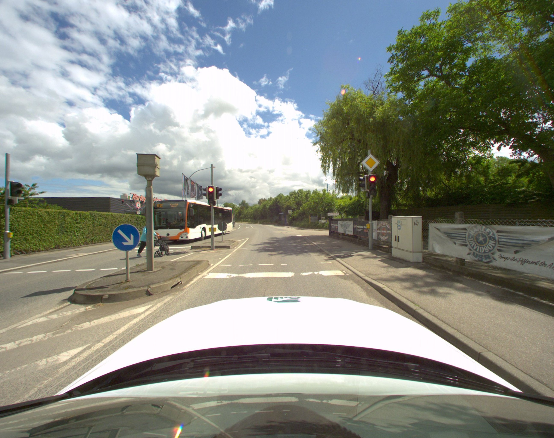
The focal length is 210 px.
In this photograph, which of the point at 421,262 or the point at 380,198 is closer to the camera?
the point at 421,262

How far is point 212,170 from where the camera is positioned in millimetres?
10416

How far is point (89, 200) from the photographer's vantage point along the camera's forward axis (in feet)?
81.0

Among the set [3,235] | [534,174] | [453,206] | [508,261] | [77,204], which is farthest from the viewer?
[77,204]

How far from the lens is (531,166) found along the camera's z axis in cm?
1228

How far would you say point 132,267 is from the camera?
659 cm

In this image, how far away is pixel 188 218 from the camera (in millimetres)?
14480

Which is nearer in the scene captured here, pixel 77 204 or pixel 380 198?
pixel 380 198

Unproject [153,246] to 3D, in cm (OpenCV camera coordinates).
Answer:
(-342, 77, 556)

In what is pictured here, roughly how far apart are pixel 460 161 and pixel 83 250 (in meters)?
27.0

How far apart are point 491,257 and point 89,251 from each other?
15.3 metres

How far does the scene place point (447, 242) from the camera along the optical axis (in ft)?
17.5

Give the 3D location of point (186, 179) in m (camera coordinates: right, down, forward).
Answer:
(-13.52, -5.44, 29.61)

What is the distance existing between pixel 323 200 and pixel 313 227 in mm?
5092

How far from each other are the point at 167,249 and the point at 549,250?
36.0 feet

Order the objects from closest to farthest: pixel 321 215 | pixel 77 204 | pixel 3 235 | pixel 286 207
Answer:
pixel 3 235, pixel 77 204, pixel 321 215, pixel 286 207

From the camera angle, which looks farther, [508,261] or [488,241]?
[488,241]

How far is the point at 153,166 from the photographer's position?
5.41 metres

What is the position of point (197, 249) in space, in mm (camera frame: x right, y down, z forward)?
(-4241, 1574, 10494)

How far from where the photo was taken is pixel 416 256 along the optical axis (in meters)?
6.17

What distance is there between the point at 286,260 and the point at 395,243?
377 centimetres

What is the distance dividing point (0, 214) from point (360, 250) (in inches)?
579

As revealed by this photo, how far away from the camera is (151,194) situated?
5.54 meters
